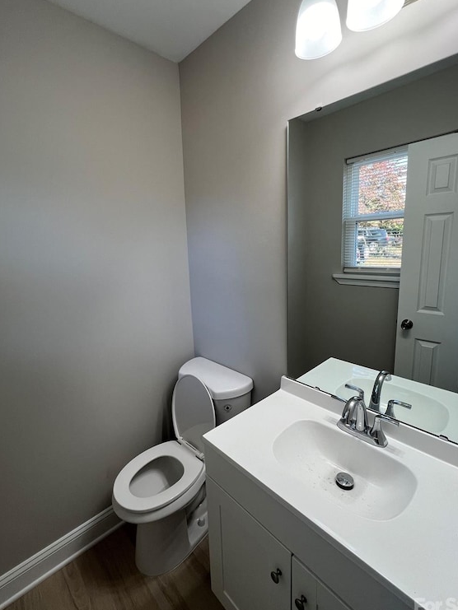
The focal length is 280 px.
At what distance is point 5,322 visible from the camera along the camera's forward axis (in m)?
1.16

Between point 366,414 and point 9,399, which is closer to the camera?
point 366,414

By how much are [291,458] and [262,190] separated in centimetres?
108

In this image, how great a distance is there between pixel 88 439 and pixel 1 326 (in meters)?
0.70

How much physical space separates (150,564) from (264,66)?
2.29 metres

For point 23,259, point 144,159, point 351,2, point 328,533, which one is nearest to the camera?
point 328,533

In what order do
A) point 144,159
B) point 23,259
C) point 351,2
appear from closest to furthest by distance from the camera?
point 351,2
point 23,259
point 144,159

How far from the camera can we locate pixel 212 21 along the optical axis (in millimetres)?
1233

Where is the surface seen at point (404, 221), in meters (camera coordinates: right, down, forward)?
(0.57, -0.27, 0.88)

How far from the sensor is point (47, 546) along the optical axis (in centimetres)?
139

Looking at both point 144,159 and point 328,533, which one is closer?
point 328,533

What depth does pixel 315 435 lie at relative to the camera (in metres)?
1.02

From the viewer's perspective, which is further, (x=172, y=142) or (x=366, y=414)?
(x=172, y=142)

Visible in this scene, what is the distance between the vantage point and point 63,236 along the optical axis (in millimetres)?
1257

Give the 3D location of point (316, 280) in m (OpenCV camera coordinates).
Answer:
(0.36, -0.11, 1.13)

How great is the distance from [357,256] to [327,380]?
1.65ft

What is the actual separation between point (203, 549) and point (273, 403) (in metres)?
0.95

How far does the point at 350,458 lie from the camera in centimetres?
94

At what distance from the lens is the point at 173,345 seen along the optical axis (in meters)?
1.73

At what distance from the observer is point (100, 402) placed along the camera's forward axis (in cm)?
147

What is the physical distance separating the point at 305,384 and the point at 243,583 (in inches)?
27.0

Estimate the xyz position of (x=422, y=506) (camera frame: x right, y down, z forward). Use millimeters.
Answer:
(483, 498, 700)

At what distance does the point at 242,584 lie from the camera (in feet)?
3.18
